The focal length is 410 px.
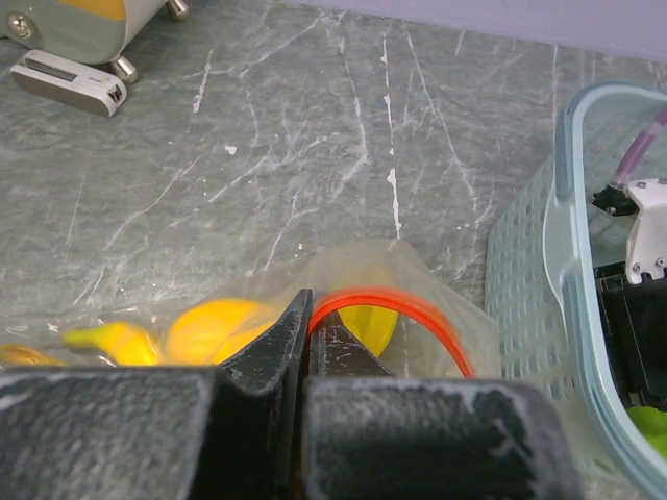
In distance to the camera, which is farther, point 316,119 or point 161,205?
point 316,119

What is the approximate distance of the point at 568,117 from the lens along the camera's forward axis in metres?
0.292

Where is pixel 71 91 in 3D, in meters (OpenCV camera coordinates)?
(-0.264, -0.163, 0.408)

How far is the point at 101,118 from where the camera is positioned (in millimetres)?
428

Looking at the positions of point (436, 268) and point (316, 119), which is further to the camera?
point (316, 119)

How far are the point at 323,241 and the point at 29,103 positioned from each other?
1.117ft

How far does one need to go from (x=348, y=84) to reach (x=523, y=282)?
1.062 ft

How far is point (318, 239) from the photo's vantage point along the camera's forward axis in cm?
40.6

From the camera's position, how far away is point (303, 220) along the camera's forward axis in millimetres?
412

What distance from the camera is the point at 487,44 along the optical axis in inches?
23.22

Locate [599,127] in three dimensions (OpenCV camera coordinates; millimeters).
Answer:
(217, -102, 328)

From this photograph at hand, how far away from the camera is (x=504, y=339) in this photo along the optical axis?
0.354 m

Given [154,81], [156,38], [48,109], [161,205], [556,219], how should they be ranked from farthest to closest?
[156,38] → [154,81] → [48,109] → [161,205] → [556,219]

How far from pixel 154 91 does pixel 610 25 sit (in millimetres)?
641

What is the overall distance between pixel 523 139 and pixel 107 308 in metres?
0.504

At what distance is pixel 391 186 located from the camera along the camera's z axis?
448mm

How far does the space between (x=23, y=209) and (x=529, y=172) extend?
1.771 ft

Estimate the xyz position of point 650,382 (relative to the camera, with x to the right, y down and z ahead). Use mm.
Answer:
(204, 83, 258)

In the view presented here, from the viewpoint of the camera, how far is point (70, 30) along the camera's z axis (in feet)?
1.289

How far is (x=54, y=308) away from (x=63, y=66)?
257mm

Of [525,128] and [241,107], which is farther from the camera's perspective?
[525,128]

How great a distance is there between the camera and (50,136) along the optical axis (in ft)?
1.340

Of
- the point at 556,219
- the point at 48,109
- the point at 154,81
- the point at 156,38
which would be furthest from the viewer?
the point at 156,38
